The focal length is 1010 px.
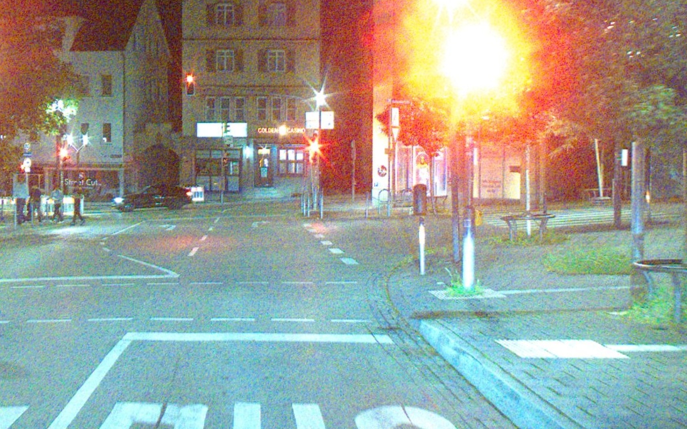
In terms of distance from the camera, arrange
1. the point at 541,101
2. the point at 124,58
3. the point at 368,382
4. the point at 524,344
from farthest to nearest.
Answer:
the point at 124,58, the point at 541,101, the point at 524,344, the point at 368,382

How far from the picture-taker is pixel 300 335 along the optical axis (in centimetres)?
1061

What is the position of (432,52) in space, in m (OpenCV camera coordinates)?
(4.07, -7.10, 46.96)

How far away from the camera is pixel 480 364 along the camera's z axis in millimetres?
8415

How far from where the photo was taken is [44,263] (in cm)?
2028

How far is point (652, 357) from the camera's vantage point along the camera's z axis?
8521 millimetres

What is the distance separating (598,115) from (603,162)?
28.1 metres

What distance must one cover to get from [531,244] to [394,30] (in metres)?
27.8

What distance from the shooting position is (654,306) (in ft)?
36.8

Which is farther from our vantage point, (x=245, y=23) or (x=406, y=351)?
(x=245, y=23)

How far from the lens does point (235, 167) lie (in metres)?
75.7

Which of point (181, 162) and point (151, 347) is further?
point (181, 162)

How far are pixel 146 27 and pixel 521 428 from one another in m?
67.8

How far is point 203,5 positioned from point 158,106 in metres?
9.46

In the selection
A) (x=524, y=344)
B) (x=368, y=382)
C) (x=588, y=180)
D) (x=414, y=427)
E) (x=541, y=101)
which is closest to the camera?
(x=414, y=427)

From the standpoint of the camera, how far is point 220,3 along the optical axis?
6824 centimetres

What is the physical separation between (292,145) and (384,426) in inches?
2498

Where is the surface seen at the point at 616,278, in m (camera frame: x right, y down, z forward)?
(3.95, 0.89, 15.08)

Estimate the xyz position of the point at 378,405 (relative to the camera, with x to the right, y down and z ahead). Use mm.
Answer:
(247, 1298, 7299)

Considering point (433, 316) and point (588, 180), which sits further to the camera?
point (588, 180)

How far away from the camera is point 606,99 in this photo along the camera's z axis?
32.1 feet

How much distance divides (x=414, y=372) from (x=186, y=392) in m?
2.01

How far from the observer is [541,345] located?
8967mm
